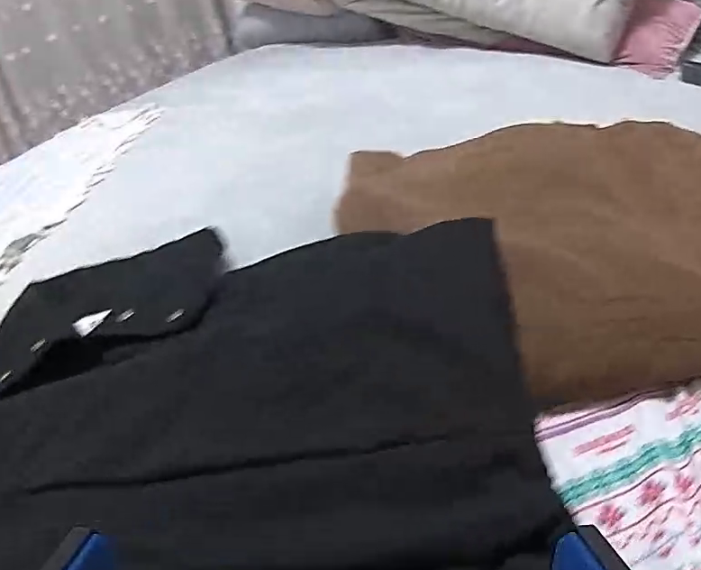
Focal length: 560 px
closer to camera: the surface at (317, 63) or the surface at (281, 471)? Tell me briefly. The surface at (281, 471), by the look of it.
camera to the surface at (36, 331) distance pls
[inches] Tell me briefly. The depth is 17.1 in.
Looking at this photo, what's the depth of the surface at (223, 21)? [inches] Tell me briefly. Looks like 95.6 in.
